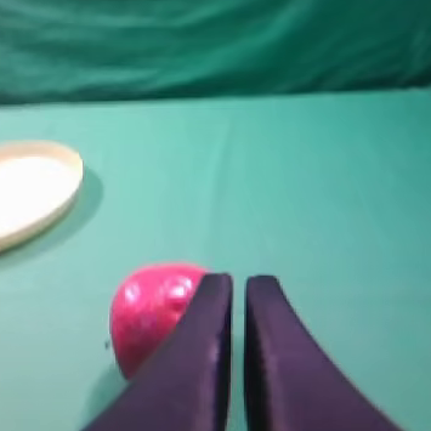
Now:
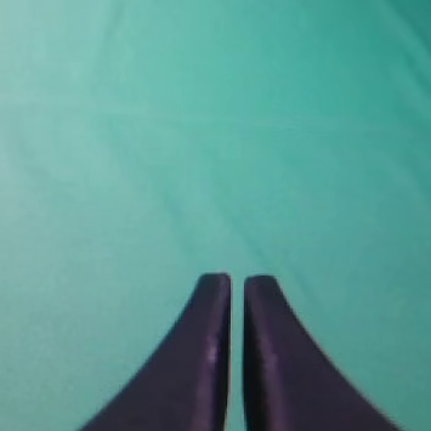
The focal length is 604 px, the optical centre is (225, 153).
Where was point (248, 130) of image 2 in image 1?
[351, 307]
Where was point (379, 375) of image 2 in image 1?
out of view
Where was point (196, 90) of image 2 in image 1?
[298, 267]
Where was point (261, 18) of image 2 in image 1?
[349, 181]
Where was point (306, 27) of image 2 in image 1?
[392, 185]
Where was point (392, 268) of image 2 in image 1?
out of view
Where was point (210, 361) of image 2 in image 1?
on the gripper
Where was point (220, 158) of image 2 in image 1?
[329, 340]
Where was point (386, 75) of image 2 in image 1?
out of view
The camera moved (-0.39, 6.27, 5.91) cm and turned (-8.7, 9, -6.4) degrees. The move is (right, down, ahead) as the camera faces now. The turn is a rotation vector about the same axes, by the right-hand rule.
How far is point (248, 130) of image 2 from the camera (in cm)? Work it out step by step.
In image 1: (351, 307)
Lens distortion: small
Without the rotation = (351, 307) rotated by (8.7, -9, 6.4) degrees = (240, 218)
Parallax in y = 218 - 130 = 88 px
Pixels from centre = 218 - 153 = 65 px
Depth = (focal length * move down - pixels from centre * move ahead) / parallax = (604 * 6.27 - 65 * 5.91) / 88 = (3787.08 - 384.15) / 88 = 3402.93 / 88 = 38.7 cm
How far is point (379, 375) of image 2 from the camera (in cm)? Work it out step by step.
In image 1: out of view, so can't triangulate
Depth: about 26.5 cm
